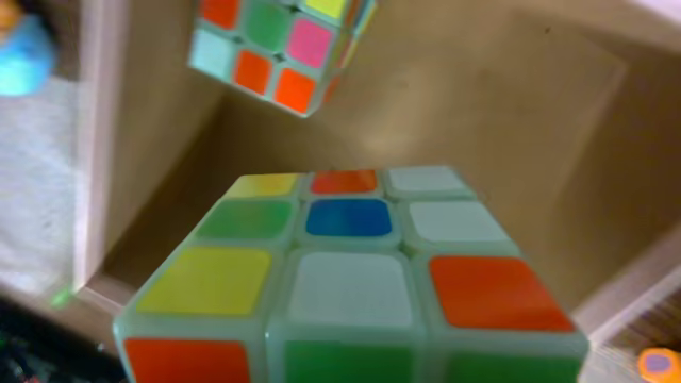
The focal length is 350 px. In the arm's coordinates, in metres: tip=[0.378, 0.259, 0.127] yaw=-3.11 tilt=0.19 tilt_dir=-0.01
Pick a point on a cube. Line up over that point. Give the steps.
Cube: pixel (275, 47)
Spot straight below the gripper: (379, 163)
Gap right in the picture: about -0.039 m
Gap up in the picture: about 0.067 m
Picture right, in the arm's axes = (cos(yaw), sin(yaw)) = (cos(-3.11), sin(-3.11)) = (-1.000, -0.032)
Picture up, in the arm's axes = (-sin(yaw), cos(yaw)) = (0.032, -1.000)
Move = gap right * picture right + gap up * picture up = -0.039 * (-1.000, -0.032) + 0.067 * (0.032, -1.000) = (0.041, -0.066) m
Target = tip + move = (0.378, 0.259) + (0.041, -0.066) = (0.419, 0.193) m
Length of the move = sqrt(0.041^2 + (-0.066)^2) = 0.078 m
Lined up before moving (within 0.02 m)? 0.078 >= 0.02, so no
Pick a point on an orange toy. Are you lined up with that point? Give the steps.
Orange toy: pixel (658, 360)
Spot straight below the gripper: (379, 163)
Gap right in the picture: about 0.184 m
Gap up in the picture: about -0.119 m
Picture right, in the arm's axes = (cos(yaw), sin(yaw)) = (cos(-3.11), sin(-3.11)) = (-1.000, -0.032)
Picture up, in the arm's axes = (-sin(yaw), cos(yaw)) = (0.032, -1.000)
Move = gap right * picture right + gap up * picture up = 0.184 * (-1.000, -0.032) + (-0.119) * (0.032, -1.000) = (-0.188, 0.113) m
Target = tip + move = (0.378, 0.259) + (-0.188, 0.113) = (0.190, 0.372) m
Length of the move = sqrt((-0.188)^2 + 0.113^2) = 0.219 m
Lined up (within 0.02 m)? 0.219 >= 0.02, so no
